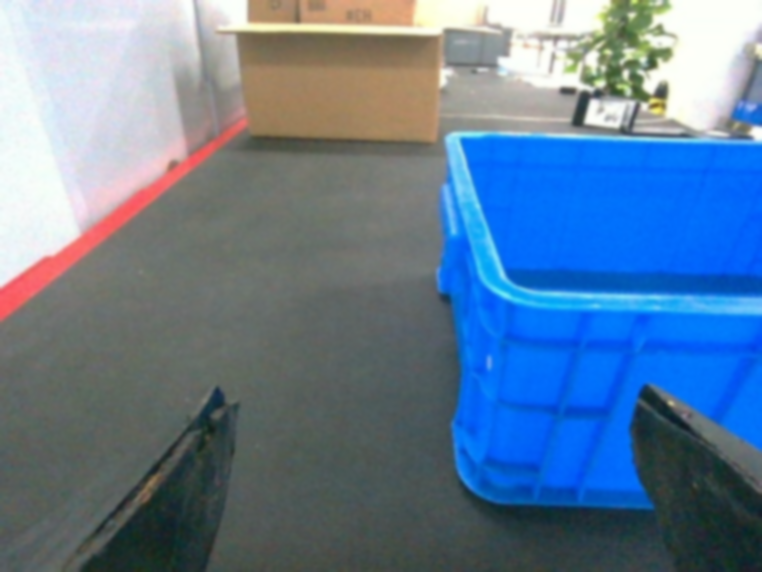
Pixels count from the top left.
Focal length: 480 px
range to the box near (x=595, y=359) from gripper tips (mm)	182
